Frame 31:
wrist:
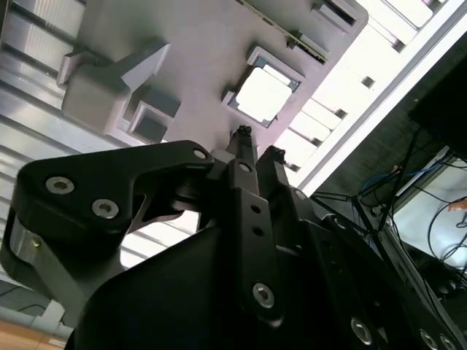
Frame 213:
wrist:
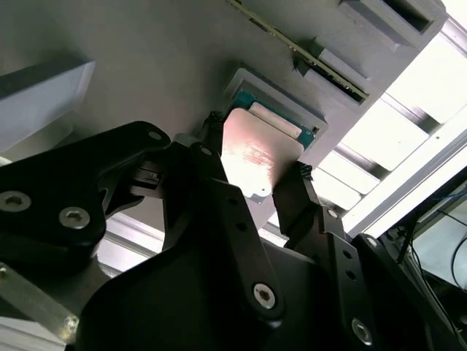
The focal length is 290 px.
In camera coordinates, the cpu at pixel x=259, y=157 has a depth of 148 mm.
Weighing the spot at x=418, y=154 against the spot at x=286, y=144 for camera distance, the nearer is the spot at x=286, y=144.
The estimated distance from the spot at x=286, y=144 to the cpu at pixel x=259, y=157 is 15 mm.
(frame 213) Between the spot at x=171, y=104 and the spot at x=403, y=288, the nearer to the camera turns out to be the spot at x=403, y=288.
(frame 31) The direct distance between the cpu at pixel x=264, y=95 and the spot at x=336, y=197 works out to 1170 mm.
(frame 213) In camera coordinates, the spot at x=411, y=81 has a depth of 160 mm.
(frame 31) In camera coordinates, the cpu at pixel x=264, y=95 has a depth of 275 mm.
